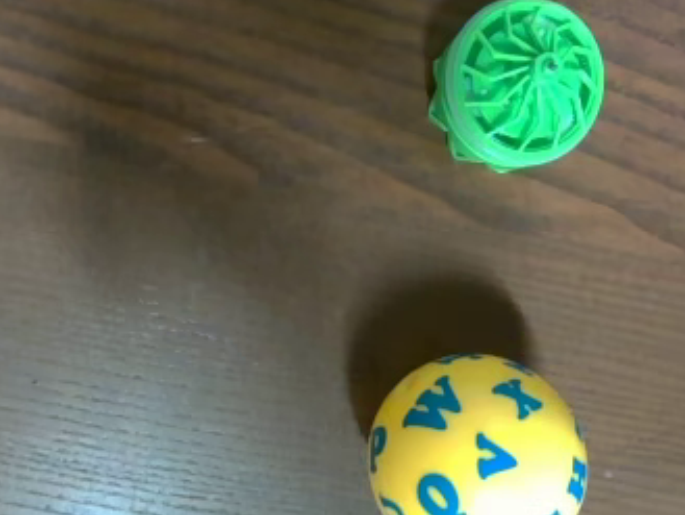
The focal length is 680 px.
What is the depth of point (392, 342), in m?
0.239
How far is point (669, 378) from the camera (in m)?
0.251
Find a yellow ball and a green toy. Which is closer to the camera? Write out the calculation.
Yellow ball: pixel (477, 451), depth ≈ 18.2 cm
Green toy: pixel (519, 69), depth ≈ 20.5 cm
Depths: 18.2 < 20.5
Closer to the camera: yellow ball
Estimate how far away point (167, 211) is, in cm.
22.6
